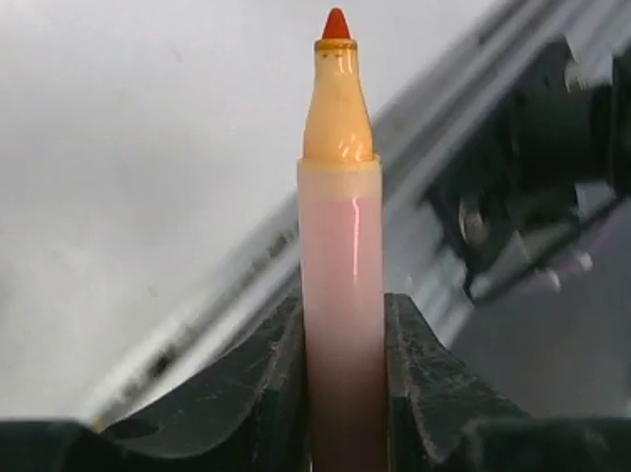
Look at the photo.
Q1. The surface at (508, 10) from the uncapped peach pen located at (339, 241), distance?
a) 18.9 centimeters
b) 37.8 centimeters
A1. b)

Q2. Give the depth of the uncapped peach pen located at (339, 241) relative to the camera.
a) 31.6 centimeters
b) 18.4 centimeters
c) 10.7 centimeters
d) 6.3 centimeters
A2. c)

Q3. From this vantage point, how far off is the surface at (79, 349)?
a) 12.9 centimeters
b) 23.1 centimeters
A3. b)

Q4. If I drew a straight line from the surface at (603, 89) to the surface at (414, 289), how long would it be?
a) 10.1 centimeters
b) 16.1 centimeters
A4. b)

